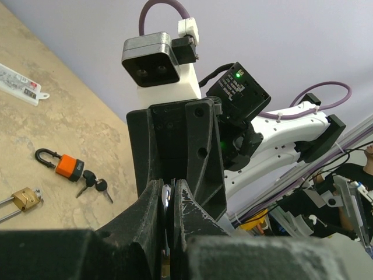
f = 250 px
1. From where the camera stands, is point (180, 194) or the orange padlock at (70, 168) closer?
Point (180, 194).
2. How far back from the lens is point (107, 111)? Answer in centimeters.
Approx. 74.3 centimeters.
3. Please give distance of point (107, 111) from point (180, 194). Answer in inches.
Approx. 26.7 inches.
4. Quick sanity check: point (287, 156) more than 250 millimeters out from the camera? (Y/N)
Y.
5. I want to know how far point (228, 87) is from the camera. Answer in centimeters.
Approx. 27.9 centimeters.
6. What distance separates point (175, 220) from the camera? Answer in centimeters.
Approx. 8.9 centimeters.
